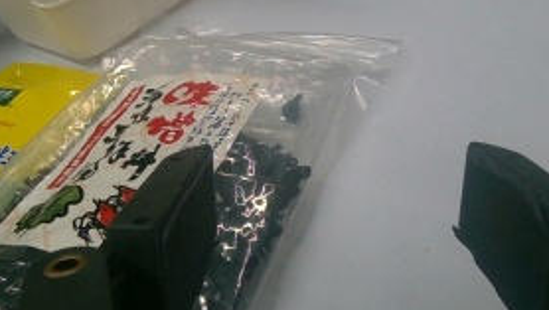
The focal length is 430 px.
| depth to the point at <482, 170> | 8.4 cm |
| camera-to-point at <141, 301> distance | 7.0 cm |
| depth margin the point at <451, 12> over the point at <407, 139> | 6.8 cm |
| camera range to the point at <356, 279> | 16.9 cm |
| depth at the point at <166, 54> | 30.0 cm |
